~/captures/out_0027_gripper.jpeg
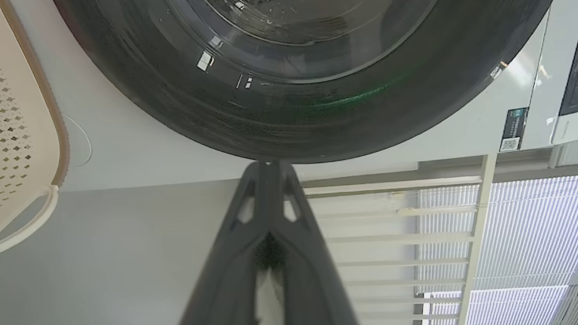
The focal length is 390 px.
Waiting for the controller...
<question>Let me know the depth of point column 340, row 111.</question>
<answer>I'd estimate 42.4 cm.</answer>
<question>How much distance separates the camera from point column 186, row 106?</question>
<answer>Point column 186, row 106 sits about 41.9 cm away.</answer>
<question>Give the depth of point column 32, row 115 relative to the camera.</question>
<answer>About 43.9 cm.</answer>
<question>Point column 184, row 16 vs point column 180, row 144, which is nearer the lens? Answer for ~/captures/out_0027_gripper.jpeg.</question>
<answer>Point column 184, row 16 is the nearer one.</answer>
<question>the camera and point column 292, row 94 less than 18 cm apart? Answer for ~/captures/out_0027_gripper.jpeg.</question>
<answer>no</answer>
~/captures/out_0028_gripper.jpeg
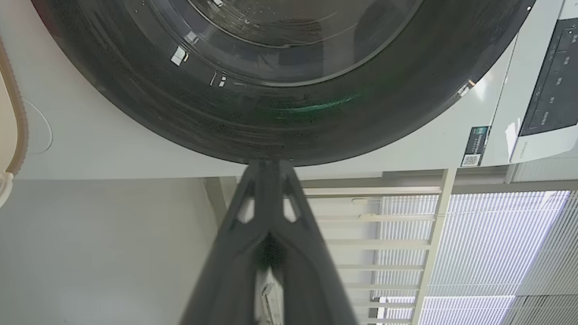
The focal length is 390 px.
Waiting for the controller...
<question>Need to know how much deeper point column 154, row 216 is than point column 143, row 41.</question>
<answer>80.2 cm, approximately.</answer>
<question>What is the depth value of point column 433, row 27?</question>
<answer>It's roughly 36.1 cm from the lens.</answer>
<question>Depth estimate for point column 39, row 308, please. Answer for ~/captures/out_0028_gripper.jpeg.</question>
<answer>About 67.0 cm from the camera.</answer>
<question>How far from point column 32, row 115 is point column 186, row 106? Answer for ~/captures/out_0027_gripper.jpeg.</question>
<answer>roughly 19.6 cm</answer>
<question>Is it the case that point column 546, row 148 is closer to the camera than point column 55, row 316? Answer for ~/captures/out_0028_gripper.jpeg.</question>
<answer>yes</answer>
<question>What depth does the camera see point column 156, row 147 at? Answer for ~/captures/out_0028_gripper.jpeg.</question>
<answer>Somewhere near 50.2 cm.</answer>
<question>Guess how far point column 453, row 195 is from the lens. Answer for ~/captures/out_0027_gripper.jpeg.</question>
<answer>Depth: 168.7 cm.</answer>
